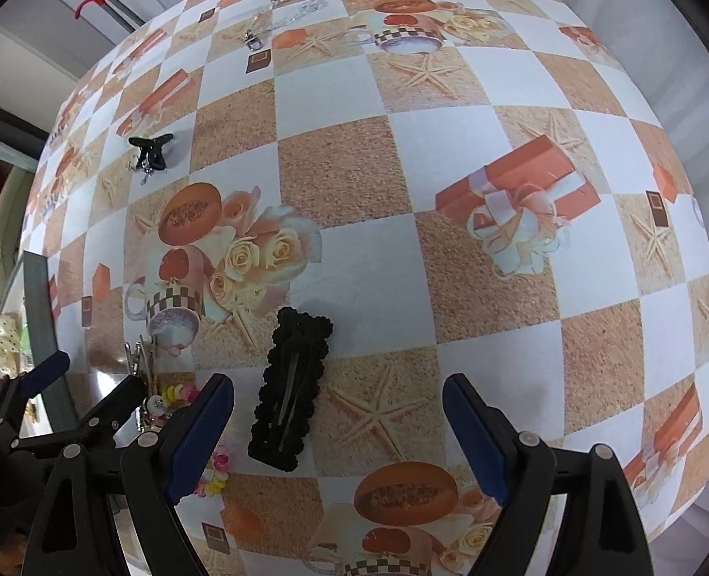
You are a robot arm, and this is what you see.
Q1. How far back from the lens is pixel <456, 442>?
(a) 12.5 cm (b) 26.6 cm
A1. (a) 12.5 cm

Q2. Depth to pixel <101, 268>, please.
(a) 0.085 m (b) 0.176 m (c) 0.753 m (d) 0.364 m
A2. (b) 0.176 m

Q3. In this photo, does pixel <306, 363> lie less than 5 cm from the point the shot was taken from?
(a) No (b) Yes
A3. (a) No

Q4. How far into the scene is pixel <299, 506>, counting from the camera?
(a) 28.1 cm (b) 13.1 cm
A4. (b) 13.1 cm

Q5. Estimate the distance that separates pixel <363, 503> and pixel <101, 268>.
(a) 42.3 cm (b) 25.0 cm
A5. (b) 25.0 cm

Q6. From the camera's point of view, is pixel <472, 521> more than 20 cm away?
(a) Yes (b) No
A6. (b) No

